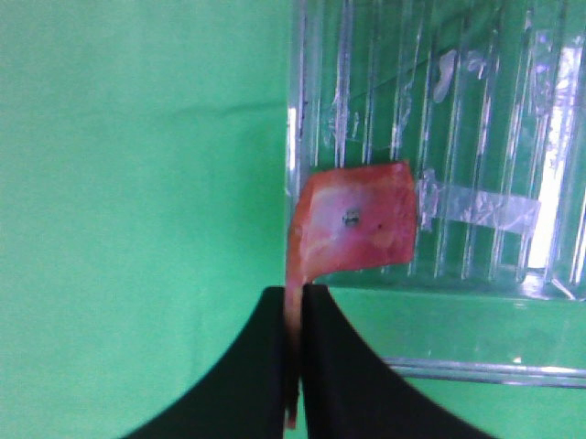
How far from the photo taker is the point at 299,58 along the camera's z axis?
0.18 meters

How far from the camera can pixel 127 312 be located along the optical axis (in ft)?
0.68

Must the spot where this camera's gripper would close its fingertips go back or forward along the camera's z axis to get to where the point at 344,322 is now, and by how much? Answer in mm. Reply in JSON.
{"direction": "back", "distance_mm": 25}

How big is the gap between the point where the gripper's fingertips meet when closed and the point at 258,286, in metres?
0.08

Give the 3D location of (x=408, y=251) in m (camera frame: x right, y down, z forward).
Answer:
(0.048, 0.021, 0.186)

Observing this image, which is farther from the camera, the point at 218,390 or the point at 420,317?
the point at 420,317

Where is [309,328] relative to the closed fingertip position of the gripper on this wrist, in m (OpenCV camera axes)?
(0.004, -0.003, -0.021)

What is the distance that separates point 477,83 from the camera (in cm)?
17.3

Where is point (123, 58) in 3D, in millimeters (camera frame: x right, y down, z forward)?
(-67, -57, 182)

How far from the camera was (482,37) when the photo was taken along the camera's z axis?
169 mm

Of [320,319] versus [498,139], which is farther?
[498,139]

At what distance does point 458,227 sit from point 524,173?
0.03 m

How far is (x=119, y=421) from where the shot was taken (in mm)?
222

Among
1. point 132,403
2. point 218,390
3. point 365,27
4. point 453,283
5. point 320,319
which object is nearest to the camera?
point 218,390

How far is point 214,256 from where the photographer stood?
199 mm

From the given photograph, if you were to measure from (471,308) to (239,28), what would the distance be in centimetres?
15.1

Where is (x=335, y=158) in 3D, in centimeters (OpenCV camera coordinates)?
(1.8, -1.7, 18.2)

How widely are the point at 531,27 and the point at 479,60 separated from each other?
0.068ft

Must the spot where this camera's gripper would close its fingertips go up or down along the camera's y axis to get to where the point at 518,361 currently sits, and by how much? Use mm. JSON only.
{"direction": "down", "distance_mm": 39}

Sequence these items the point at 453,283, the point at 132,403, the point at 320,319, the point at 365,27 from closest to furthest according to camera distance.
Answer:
1. the point at 320,319
2. the point at 365,27
3. the point at 453,283
4. the point at 132,403

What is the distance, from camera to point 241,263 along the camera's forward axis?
0.20 m

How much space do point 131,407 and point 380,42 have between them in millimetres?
200

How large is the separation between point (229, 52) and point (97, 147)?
0.226ft

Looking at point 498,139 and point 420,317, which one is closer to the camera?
point 498,139

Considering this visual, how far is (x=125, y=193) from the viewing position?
0.20 m

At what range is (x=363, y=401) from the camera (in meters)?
0.07

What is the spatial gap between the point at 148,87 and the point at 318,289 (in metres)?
0.12
